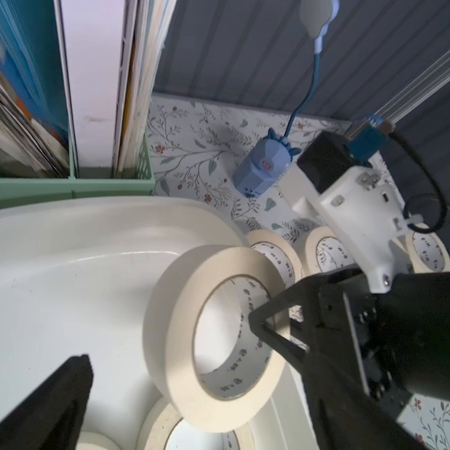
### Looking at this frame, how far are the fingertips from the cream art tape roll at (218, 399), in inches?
around 3.6 inches

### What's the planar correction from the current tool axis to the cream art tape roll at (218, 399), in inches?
right by 0.6 inches, then down by 3.3 inches

